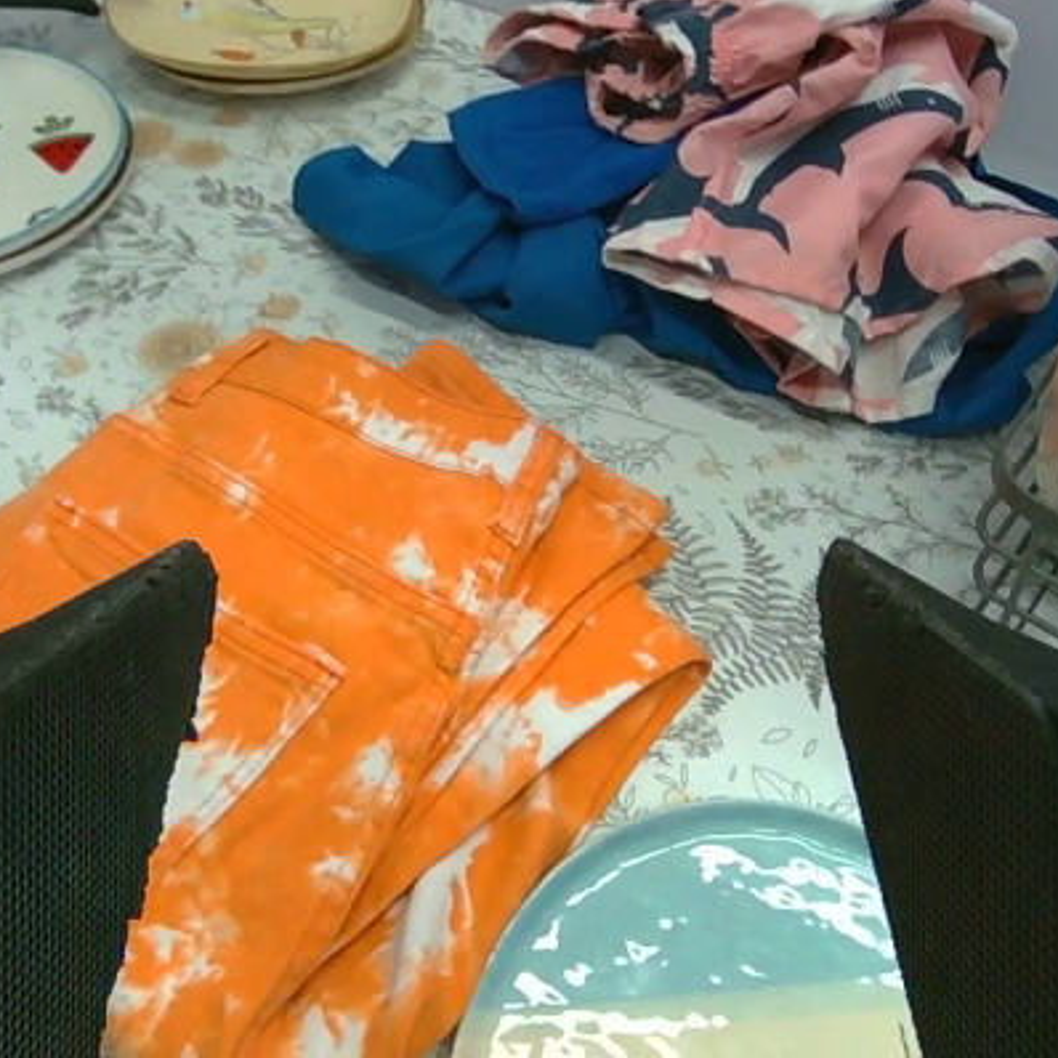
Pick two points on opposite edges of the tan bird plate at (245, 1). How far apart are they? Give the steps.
Real span ≈ 19.5 cm
Edge pixels: (105, 1), (416, 1)
Span in pixels = 416 − 105 = 311 px
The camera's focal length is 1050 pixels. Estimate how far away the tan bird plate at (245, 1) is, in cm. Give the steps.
Distance from the camera = focal length × real span / span in pixels = 1050 × 19.5 / 311 = 65.8 cm
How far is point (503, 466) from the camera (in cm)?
42.9
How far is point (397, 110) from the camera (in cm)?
65.6
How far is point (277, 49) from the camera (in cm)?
65.3
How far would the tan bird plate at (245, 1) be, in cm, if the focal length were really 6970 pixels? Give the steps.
Distance from the camera = focal length × real span / span in pixels = 6970 × 19.5 / 311 = 437.0 cm
